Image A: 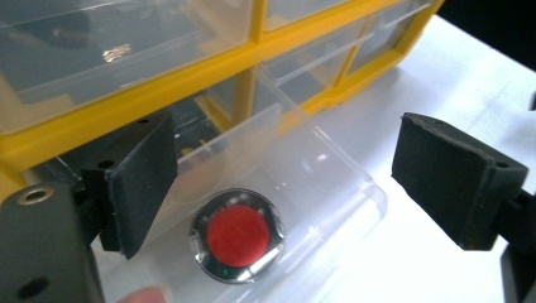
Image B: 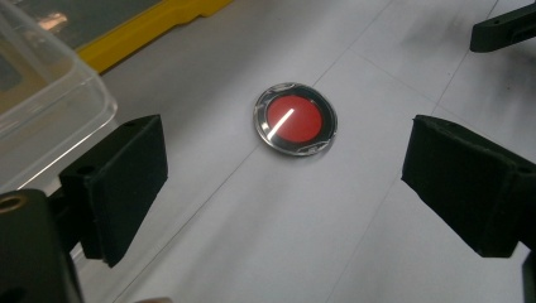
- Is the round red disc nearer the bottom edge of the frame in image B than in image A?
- no
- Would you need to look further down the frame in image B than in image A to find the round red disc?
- no
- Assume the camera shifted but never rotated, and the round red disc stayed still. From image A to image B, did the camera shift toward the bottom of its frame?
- yes
